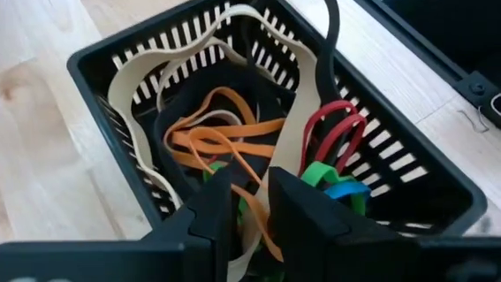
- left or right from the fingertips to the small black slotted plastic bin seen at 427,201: right
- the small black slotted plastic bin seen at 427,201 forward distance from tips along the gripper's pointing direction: 7 millimetres
